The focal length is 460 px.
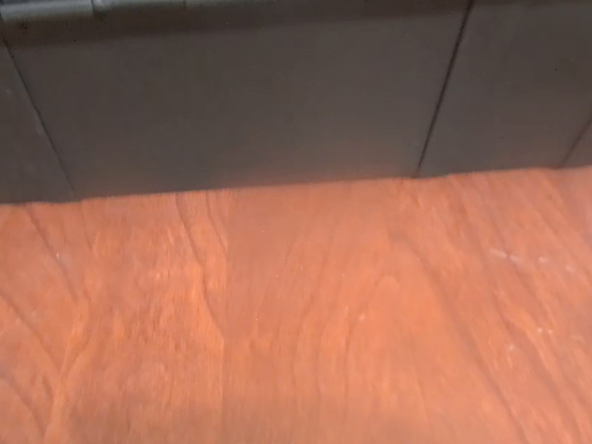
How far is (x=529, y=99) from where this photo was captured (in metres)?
0.21

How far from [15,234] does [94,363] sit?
0.09 metres

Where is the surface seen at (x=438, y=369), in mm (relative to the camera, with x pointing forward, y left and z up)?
(180, -53, -54)

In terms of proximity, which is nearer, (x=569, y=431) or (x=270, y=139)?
(x=569, y=431)

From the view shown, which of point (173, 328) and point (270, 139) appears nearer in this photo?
point (173, 328)

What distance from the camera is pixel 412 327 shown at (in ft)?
0.63

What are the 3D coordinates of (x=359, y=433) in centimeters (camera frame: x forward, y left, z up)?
(16.2, -2.2, -7.1)

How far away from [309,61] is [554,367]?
142 millimetres

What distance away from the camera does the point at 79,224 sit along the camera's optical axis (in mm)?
219

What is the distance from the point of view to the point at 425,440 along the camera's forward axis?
0.533 ft

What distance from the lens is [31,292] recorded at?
0.635 feet

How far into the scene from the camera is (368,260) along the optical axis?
0.21 m

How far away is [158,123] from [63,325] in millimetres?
91

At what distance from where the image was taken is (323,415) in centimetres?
16.6

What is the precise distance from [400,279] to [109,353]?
5.01 inches

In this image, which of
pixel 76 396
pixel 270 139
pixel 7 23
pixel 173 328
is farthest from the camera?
pixel 270 139

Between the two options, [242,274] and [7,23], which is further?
[242,274]

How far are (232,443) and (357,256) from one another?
3.72 inches

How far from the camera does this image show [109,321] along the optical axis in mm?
186

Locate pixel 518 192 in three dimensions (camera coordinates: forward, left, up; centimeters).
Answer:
(23.9, -10.6, 1.2)

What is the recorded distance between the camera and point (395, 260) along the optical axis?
0.21 m

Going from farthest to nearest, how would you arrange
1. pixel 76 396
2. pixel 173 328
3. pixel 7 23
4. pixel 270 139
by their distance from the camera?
pixel 270 139, pixel 173 328, pixel 76 396, pixel 7 23

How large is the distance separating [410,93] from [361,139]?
2.9 cm
